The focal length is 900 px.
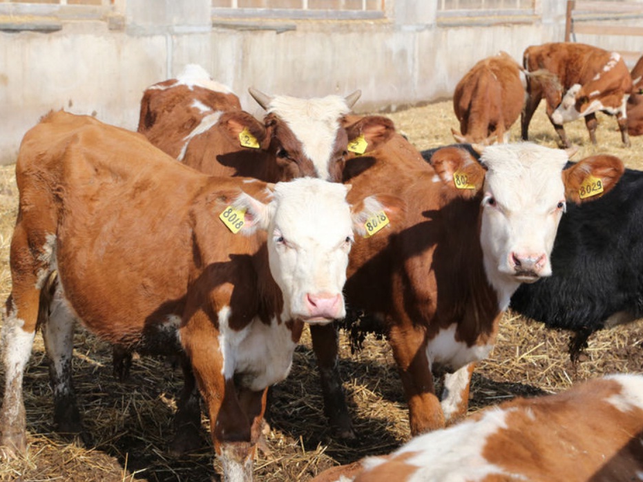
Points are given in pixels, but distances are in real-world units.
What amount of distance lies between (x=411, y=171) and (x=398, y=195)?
0.33 m

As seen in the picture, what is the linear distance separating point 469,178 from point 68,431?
8.61 feet

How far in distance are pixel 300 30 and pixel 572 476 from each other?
43.6 ft

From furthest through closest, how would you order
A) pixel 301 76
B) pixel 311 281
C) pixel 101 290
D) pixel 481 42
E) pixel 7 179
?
pixel 481 42 > pixel 301 76 > pixel 7 179 > pixel 101 290 > pixel 311 281

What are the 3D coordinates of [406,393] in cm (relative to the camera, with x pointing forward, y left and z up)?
(457, -43, -77)

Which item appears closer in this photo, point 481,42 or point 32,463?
point 32,463

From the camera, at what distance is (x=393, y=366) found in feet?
20.4

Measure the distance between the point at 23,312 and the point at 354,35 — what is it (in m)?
12.4

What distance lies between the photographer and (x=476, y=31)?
776 inches

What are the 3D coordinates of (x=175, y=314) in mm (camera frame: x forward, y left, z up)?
(4282, 698, -351)

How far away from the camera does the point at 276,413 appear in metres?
5.51

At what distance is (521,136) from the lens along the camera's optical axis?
48.8ft

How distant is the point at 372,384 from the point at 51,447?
2.09 m

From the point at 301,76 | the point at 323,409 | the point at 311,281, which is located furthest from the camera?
the point at 301,76

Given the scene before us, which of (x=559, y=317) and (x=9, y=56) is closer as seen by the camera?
(x=559, y=317)

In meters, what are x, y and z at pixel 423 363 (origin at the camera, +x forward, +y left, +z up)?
(4.53, -0.51, -0.62)

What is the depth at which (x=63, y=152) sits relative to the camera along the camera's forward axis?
192 inches

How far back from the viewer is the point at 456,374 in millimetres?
4937

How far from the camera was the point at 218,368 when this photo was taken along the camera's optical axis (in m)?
4.01

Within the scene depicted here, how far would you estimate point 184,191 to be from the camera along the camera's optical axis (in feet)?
14.8

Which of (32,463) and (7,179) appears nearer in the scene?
(32,463)

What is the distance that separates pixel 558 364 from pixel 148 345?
10.1 feet

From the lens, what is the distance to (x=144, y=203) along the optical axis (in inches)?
180
